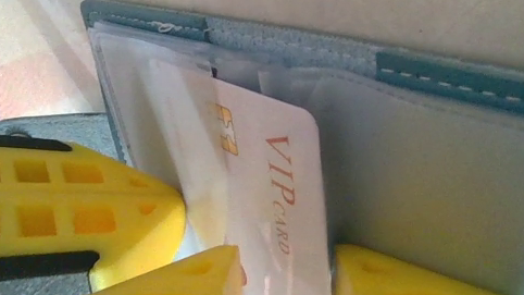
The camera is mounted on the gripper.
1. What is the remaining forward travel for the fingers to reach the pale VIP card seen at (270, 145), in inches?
Estimated 0.4 inches.
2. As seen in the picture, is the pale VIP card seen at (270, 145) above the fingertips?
Yep.
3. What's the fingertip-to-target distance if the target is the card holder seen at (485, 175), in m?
Estimated at 0.047 meters.
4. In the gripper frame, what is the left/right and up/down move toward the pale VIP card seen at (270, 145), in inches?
Move the gripper 0.1 inches left and 1.0 inches up.
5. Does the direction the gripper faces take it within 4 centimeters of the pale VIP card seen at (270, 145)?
yep
